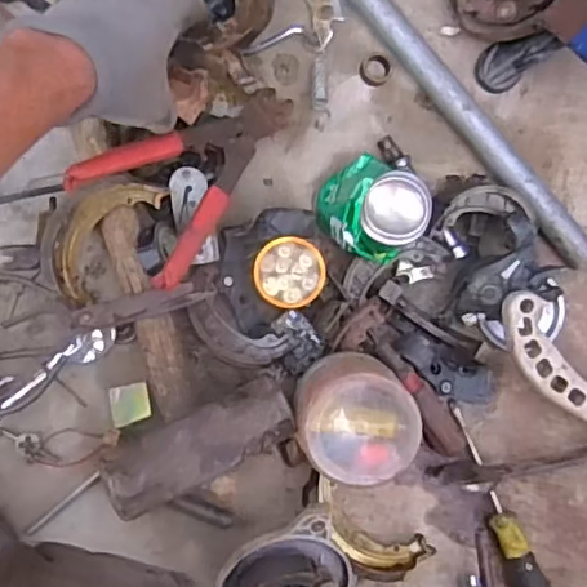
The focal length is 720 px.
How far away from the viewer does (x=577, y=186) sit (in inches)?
26.01

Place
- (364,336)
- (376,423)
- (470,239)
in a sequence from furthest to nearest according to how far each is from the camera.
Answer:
1. (470,239)
2. (364,336)
3. (376,423)

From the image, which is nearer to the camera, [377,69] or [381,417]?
[381,417]

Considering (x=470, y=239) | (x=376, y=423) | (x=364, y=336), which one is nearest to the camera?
(x=376, y=423)

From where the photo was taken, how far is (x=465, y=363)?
598 mm

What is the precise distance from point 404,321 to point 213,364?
0.520 feet

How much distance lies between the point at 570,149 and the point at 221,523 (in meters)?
0.442

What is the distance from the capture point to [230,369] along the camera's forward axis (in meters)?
0.564

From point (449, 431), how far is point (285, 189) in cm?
23.6

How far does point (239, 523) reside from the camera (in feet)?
1.869

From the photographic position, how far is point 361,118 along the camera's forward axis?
24.60 inches

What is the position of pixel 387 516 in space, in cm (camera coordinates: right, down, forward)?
(7.4, 17.9, 59.4)

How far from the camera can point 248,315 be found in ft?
1.881

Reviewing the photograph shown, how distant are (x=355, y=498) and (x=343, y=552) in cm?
4.7

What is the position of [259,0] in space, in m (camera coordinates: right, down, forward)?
(-0.028, -0.235, 0.573)

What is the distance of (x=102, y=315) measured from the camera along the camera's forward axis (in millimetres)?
532

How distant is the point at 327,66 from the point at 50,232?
10.67 inches

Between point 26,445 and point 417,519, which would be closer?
point 26,445

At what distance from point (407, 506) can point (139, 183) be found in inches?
13.17

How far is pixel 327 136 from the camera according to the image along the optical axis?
2.019 ft

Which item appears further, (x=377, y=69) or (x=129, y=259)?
(x=377, y=69)

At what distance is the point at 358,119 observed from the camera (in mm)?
624

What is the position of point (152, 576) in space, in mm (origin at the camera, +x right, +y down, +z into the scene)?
(-59, 118, 301)
